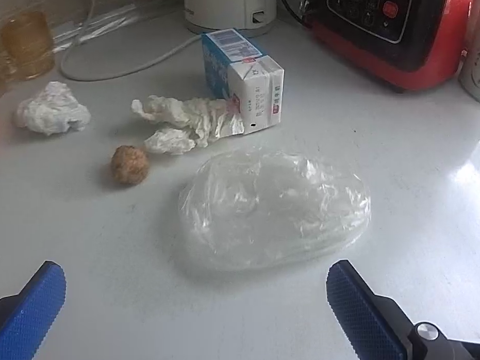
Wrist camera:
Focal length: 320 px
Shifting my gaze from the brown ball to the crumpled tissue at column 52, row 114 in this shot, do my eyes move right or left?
left
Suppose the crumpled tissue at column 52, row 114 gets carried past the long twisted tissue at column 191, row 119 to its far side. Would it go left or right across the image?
right
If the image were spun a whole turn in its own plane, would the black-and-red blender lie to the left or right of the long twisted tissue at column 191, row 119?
right
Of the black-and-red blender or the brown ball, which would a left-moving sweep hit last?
the brown ball
